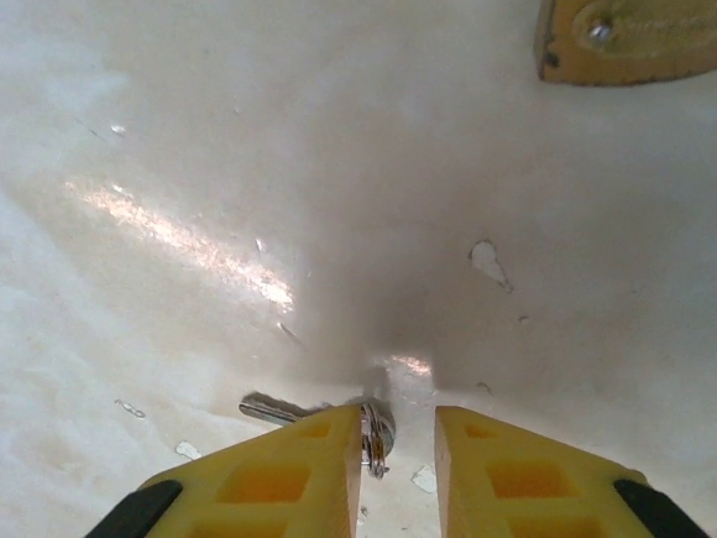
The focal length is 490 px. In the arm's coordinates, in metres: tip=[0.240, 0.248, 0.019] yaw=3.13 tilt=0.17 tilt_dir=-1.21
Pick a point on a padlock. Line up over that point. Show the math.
Padlock: pixel (649, 12)
Going straight down, the gripper lands at: (401, 395)
Error right in the image: about 0.033 m
Error up in the image: about 0.071 m
Image right, in the arm's axes = (cos(yaw), sin(yaw)) = (cos(3.13), sin(3.13)) = (-1.000, 0.012)
Image up, in the arm's axes = (-sin(yaw), cos(yaw)) = (-0.012, -1.000)
Move = error right * image right + error up * image up = 0.033 * (-1.000, 0.012) + 0.071 * (-0.012, -1.000) = (-0.034, -0.071) m
New position = tip + move = (0.240, 0.248) + (-0.034, -0.071) = (0.206, 0.177) m
Distance to move = sqrt((-0.034)^2 + (-0.071)^2) = 0.079 m
Lined up before moving (within 0.02 m)? 0.079 >= 0.02, so no
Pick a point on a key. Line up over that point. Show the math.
Key: pixel (275, 409)
Going straight down, the gripper lands at: (401, 395)
Error right in the image: about -0.028 m
Error up in the image: about -0.005 m
Image right, in the arm's axes = (cos(yaw), sin(yaw)) = (cos(3.13), sin(3.13)) = (-1.000, 0.012)
Image up, in the arm's axes = (-sin(yaw), cos(yaw)) = (-0.012, -1.000)
Move = error right * image right + error up * image up = -0.028 * (-1.000, 0.012) + (-0.005) * (-0.012, -1.000) = (0.028, 0.005) m
New position = tip + move = (0.240, 0.248) + (0.028, 0.005) = (0.268, 0.253) m
Distance to move = sqrt(0.028^2 + 0.005^2) = 0.028 m
Lined up before moving (within 0.02 m)? 0.028 >= 0.02, so no
